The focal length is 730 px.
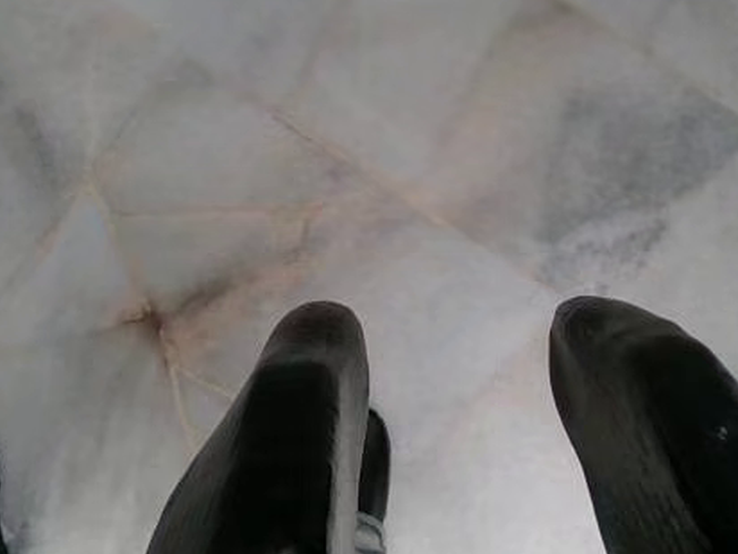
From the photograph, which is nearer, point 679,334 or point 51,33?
point 679,334

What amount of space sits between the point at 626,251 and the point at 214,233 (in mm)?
388

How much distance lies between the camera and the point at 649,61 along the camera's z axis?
70.8 centimetres

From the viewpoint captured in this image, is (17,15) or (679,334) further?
(17,15)

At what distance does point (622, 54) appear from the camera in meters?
0.708

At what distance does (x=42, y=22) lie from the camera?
70.0cm

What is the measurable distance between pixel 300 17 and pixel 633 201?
36.9 centimetres

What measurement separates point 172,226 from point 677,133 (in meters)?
0.494

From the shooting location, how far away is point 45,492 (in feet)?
2.121

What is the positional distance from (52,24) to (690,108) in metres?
0.626

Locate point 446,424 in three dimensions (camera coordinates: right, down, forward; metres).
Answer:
(0.072, 0.134, 0.660)

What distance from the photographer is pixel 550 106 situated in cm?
69.9

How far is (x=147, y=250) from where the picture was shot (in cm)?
67.4

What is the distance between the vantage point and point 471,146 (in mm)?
692

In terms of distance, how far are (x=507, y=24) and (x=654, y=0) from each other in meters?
0.153

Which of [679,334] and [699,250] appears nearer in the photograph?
[679,334]

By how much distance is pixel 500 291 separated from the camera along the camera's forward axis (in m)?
0.675

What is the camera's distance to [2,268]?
2.198ft

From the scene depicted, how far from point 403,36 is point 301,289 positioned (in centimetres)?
26.6

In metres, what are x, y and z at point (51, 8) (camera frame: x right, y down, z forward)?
(-0.307, -0.259, 0.702)

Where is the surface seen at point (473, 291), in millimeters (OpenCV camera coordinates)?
(98, 14, 675)
